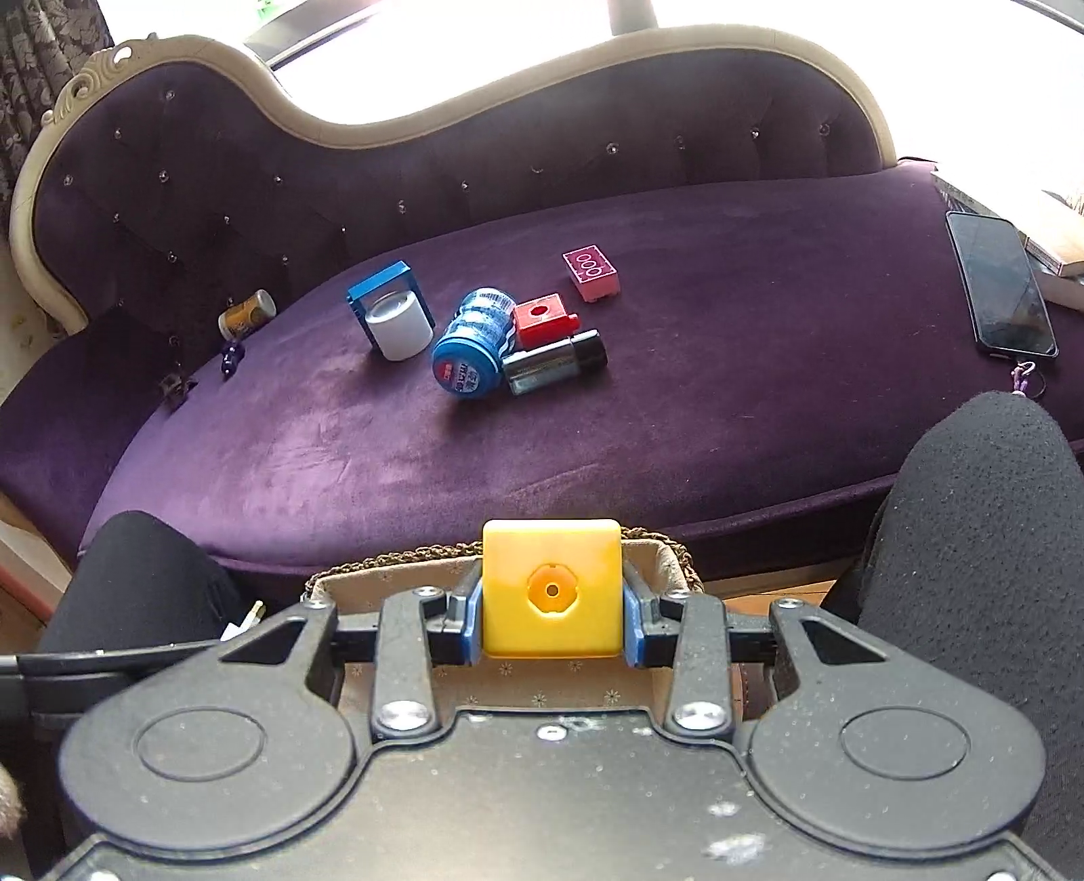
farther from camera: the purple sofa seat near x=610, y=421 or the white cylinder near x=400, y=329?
the white cylinder

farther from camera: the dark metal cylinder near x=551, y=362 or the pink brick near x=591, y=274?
the pink brick

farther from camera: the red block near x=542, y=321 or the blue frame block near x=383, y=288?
the blue frame block

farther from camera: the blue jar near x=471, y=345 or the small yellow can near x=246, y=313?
the small yellow can

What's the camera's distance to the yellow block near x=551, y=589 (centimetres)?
10.9 centimetres

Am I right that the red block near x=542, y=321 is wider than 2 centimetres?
yes

